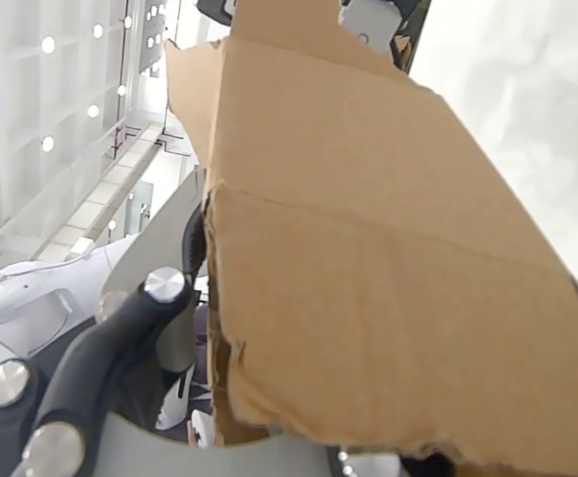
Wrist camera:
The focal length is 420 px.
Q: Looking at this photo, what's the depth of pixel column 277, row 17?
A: Roughly 4.7 in from the viewpoint.
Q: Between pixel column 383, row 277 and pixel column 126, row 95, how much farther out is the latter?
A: 261.9 in behind.
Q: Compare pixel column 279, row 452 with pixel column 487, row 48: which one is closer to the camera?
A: Pixel column 279, row 452 sits closer.
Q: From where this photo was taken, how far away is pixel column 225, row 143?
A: About 3.3 in.
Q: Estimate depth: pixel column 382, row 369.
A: 2.8 in or so.
